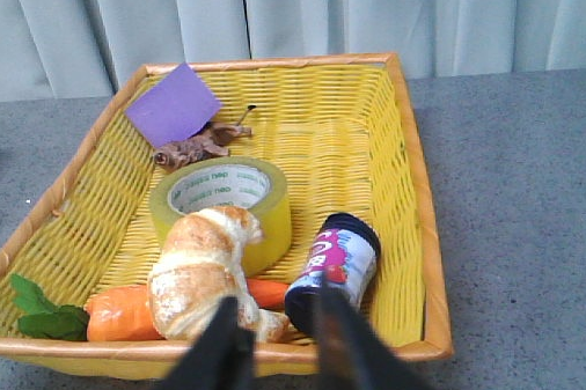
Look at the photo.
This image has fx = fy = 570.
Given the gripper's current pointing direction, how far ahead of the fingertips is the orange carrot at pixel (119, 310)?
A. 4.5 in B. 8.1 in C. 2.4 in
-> B.
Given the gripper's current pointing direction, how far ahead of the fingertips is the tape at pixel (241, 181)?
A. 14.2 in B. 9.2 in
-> A.
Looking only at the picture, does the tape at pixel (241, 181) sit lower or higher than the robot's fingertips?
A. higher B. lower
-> A.
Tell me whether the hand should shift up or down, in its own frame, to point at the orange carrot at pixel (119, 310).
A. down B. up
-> A.
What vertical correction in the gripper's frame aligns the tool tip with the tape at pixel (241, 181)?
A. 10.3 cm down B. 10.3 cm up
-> A.
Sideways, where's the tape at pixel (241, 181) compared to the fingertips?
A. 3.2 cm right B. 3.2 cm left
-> B.
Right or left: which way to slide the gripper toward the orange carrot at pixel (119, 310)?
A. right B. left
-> B.
